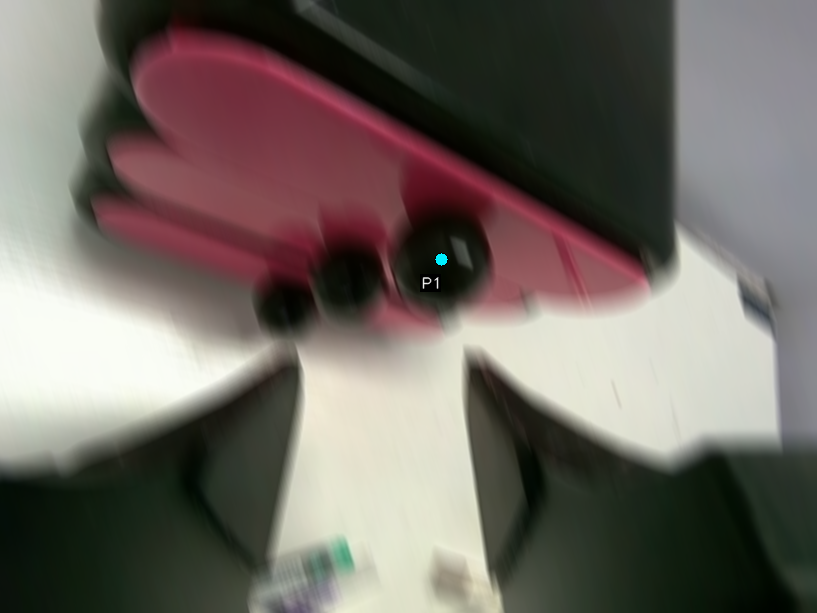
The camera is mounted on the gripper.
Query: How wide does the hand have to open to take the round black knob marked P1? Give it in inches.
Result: 1
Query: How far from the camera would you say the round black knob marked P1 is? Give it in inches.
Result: 5
